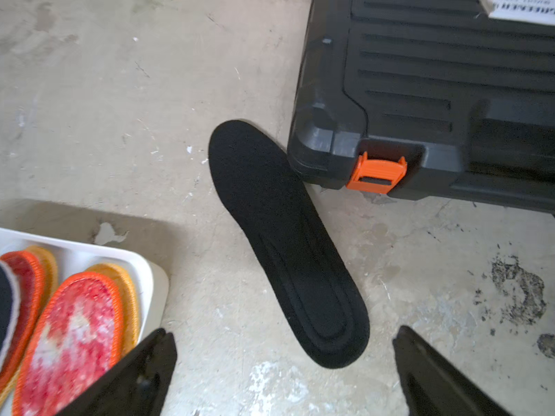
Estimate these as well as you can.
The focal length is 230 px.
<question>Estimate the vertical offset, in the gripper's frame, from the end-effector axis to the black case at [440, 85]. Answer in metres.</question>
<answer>up: 0.086 m</answer>
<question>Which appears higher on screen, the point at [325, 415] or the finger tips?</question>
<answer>the finger tips</answer>
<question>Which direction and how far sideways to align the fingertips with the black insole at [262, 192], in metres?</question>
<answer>left: 0.020 m</answer>
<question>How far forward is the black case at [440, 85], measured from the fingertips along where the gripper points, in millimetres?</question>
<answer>approx. 130 mm</answer>
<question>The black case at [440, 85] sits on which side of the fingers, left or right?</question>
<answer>right</answer>
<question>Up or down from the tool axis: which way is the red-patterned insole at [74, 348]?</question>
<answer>down</answer>
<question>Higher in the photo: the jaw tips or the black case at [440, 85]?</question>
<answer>the black case at [440, 85]</answer>
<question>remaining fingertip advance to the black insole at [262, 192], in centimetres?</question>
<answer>approx. 15.0 cm</answer>
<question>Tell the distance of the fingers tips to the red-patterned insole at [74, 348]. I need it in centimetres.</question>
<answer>approx. 18.9 cm</answer>
